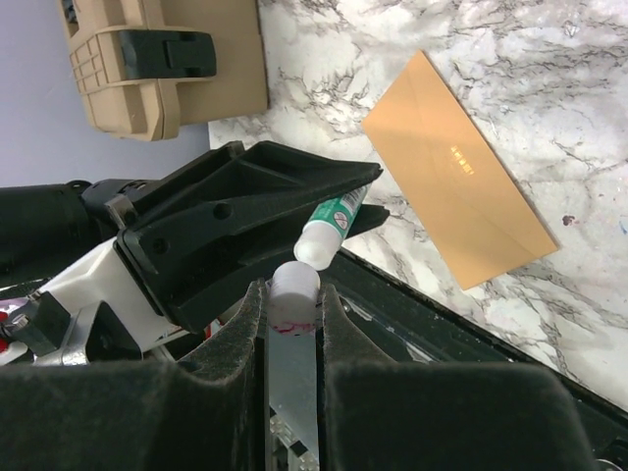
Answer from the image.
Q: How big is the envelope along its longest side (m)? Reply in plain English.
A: Looks like 0.219 metres.
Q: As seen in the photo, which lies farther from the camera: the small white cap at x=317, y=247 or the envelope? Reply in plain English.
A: The envelope is the more distant one.
